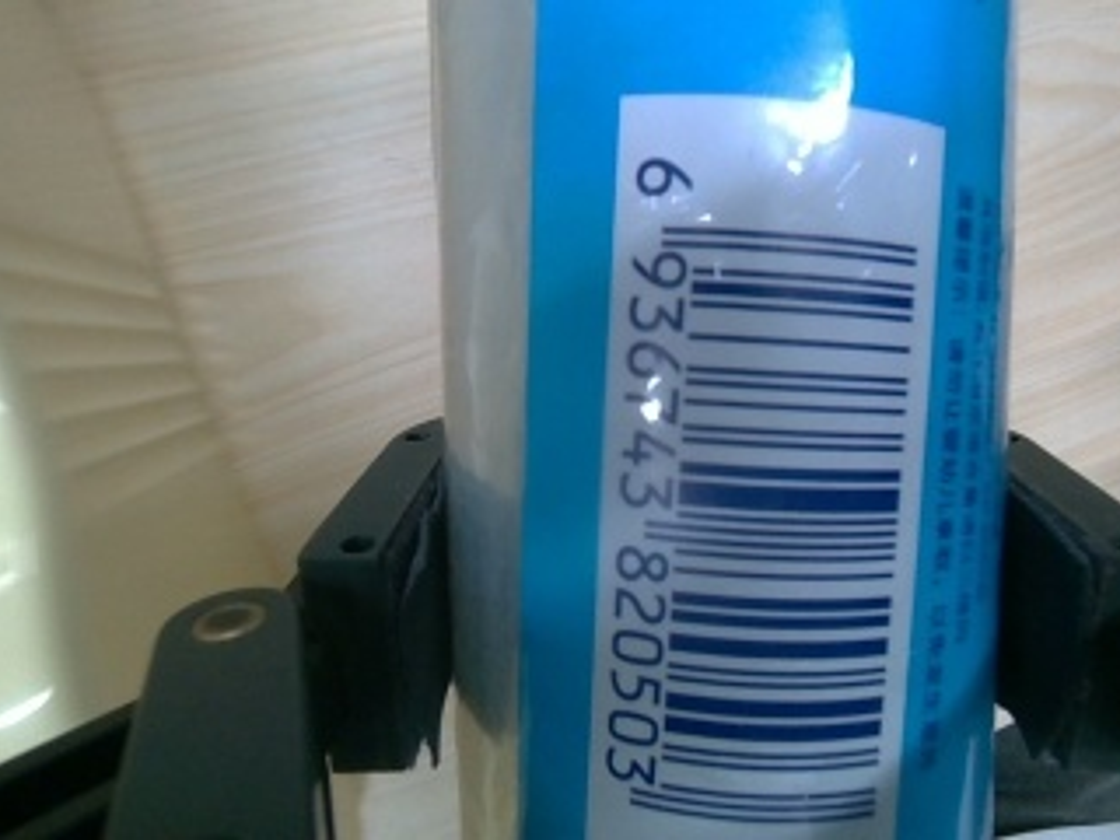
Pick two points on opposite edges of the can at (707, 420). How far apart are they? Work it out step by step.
Real size ≈ 5.4 cm
Edges: (449, 420), (1002, 420)
Size in pixels = 1002 - 449 = 553 px
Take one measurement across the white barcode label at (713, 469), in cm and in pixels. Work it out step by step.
Real size ≈ 2.8 cm
Edges: (602, 464), (920, 481)
Size in pixels = √((920 - 602)² + (481 - 464)²) = 318 px
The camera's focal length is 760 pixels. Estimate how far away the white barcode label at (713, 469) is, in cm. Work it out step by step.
Depth = focal length · real size / size in pixels = 760 · 2.8 / 318 = 6.7 cm
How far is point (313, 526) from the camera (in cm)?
25.3
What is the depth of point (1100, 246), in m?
0.313
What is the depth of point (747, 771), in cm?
6.5
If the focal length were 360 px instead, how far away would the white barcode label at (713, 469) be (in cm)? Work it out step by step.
Depth = focal length · real size / size in pixels = 360 · 2.8 / 318 = 3.2 cm
